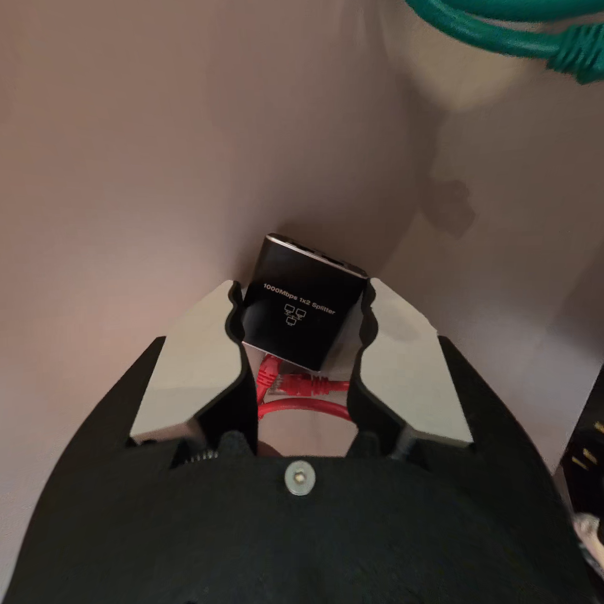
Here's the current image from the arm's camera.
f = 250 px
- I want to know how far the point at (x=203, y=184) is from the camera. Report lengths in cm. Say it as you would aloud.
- twelve centimetres
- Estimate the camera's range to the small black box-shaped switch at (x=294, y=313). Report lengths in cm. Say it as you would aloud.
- thirteen centimetres
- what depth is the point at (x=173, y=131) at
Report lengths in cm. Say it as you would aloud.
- eleven centimetres
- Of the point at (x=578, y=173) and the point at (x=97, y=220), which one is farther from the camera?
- the point at (x=578, y=173)
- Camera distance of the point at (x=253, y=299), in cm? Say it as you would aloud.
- twelve centimetres
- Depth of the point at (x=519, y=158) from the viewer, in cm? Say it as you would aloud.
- fourteen centimetres
